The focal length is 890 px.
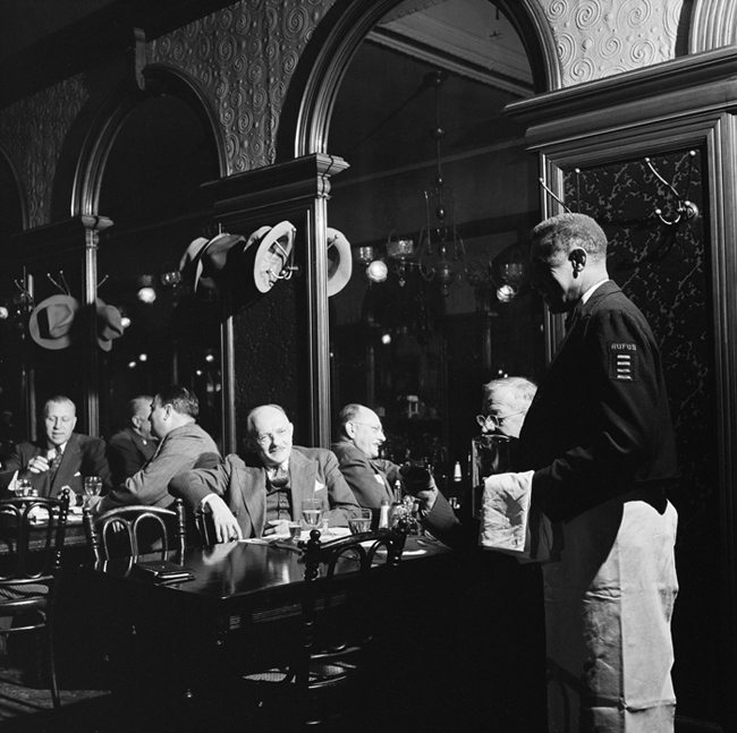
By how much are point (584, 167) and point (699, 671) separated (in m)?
2.22

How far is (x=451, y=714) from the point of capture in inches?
136

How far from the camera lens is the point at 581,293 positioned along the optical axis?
276cm

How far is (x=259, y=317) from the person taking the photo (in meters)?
5.95

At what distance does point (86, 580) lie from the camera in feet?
16.2

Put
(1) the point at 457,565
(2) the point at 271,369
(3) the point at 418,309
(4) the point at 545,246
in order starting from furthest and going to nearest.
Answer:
(3) the point at 418,309 > (2) the point at 271,369 > (1) the point at 457,565 > (4) the point at 545,246

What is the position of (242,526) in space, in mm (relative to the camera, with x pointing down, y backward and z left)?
(762, -4254, 602)

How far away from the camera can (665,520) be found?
2662mm

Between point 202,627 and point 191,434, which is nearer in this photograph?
point 202,627

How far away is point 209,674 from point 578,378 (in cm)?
155

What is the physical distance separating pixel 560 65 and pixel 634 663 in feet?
9.19

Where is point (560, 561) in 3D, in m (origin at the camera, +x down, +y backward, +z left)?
(0.59, -2.70, -0.58)

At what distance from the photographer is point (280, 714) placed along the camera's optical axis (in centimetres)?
296

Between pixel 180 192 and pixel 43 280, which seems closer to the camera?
pixel 43 280

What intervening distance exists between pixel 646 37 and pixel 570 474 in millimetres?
2337

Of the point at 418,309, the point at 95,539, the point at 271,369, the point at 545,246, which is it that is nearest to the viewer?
the point at 545,246

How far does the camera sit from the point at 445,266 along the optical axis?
9.66m

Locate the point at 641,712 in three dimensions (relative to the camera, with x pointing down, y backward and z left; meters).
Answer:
(1.00, -2.57, -0.79)

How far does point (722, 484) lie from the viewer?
11.8ft

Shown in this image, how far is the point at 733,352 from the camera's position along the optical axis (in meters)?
3.61

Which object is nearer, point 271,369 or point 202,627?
point 202,627

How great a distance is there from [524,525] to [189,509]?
7.13 ft

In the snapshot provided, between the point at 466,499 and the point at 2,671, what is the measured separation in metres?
3.35
